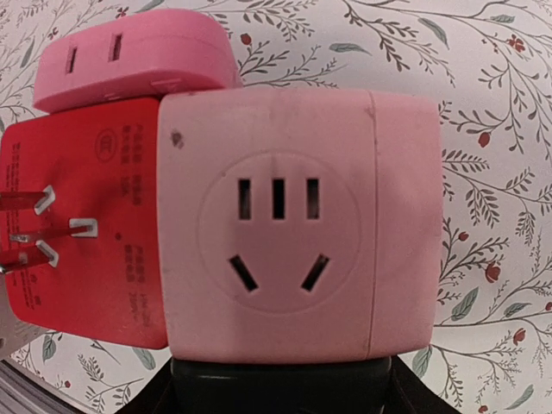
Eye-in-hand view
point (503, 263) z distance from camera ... 140 mm
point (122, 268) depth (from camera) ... 61 mm
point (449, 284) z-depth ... 143 mm
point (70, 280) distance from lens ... 61 mm
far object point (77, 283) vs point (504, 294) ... Point (504, 294)
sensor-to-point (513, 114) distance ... 142 mm
